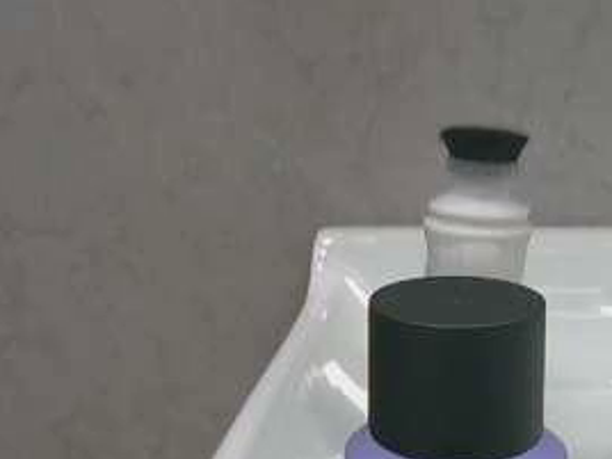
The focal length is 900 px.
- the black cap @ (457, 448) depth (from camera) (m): 0.178
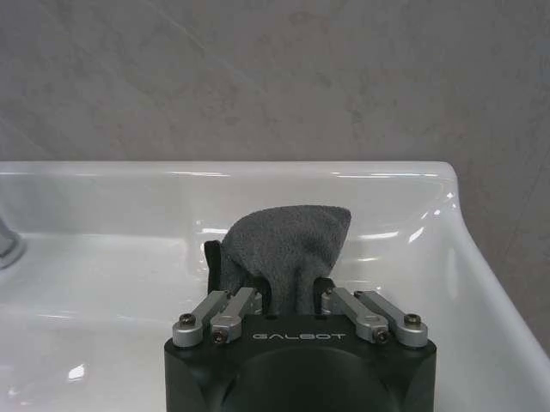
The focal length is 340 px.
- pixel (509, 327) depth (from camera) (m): 0.177
